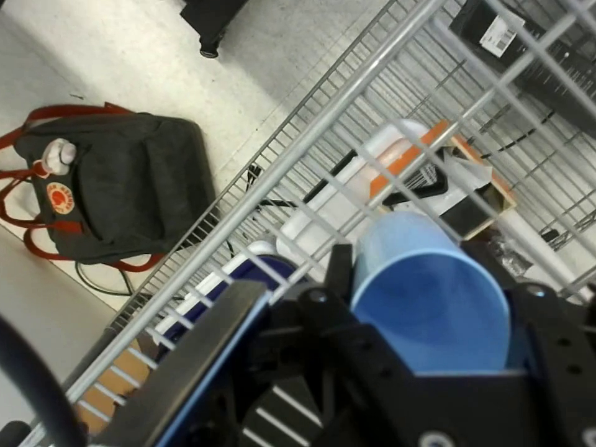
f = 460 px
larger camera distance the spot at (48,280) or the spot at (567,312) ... the spot at (48,280)
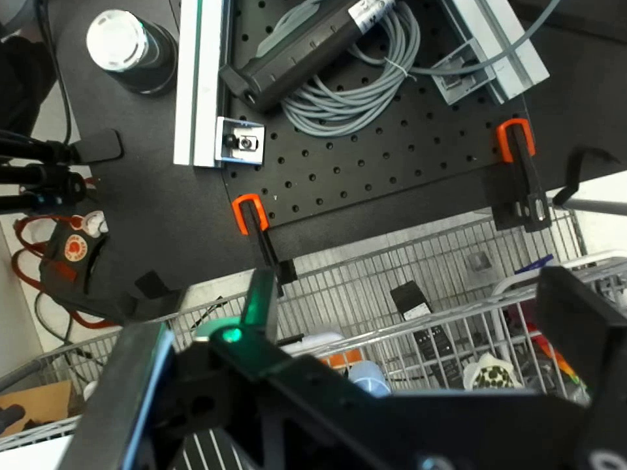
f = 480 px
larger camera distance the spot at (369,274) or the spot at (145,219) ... the spot at (369,274)
